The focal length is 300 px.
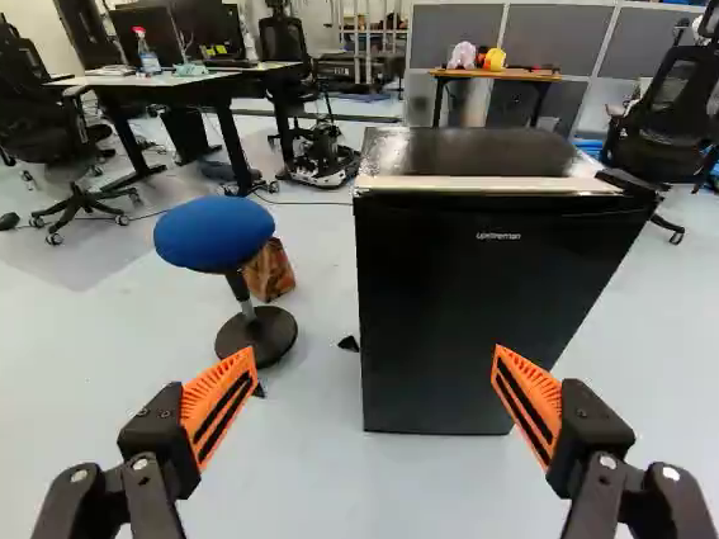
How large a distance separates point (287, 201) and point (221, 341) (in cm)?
137.3

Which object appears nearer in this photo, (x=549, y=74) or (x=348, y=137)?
(x=549, y=74)

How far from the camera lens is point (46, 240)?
190.7cm

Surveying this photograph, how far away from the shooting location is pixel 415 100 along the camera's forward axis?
10.879 feet

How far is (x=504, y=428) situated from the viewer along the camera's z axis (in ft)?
2.784

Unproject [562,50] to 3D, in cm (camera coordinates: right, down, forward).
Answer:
(169.0, -182.6, 253.1)

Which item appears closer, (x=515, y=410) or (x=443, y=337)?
(x=515, y=410)

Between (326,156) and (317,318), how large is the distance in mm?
1578

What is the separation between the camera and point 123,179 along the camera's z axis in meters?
2.597

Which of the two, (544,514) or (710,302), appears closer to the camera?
(544,514)

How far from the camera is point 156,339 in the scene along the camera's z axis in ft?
4.086

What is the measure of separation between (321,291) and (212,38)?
1676 mm

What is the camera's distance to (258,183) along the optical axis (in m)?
2.404

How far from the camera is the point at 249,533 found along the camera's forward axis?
722mm

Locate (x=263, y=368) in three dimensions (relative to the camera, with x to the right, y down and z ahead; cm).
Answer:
(-35.6, 36.8, 111.3)

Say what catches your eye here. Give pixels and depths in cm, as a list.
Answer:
- stool (216,232): 79.1 cm
- door (429,308): 58.0 cm
- fridge (473,150): 61.4 cm
- desk (188,84): 145.4 cm

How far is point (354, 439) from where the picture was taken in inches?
35.34

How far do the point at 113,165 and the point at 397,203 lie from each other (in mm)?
3548
